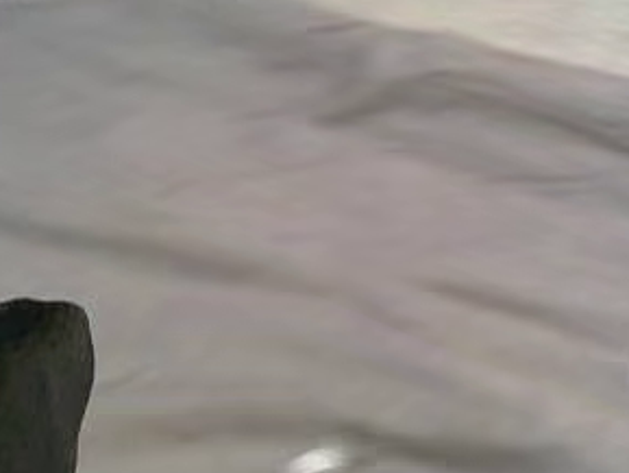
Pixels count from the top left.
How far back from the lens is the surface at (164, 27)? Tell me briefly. Somewhere near 0.861 meters.
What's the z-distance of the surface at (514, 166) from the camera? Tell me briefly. It's 0.608 meters away.
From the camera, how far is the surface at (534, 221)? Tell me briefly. 0.567 meters, roughly.
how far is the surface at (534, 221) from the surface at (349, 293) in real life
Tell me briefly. Roughly 0.130 meters.
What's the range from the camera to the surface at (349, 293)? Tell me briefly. Maybe 0.544 meters.
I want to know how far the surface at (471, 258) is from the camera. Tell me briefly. Somewhere near 0.551 meters.
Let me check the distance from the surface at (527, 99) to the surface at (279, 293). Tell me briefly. About 0.239 meters apart.
